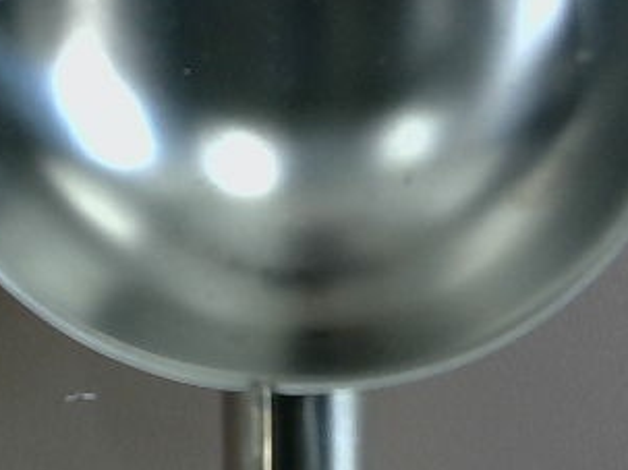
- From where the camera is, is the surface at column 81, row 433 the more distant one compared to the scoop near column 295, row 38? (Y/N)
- Y
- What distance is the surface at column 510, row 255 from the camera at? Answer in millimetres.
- 135 mm
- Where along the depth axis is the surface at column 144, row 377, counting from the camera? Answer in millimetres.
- 181 mm
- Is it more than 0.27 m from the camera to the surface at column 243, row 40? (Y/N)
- N
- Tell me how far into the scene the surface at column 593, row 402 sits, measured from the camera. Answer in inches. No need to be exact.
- 8 in
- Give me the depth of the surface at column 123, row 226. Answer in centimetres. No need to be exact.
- 12 cm
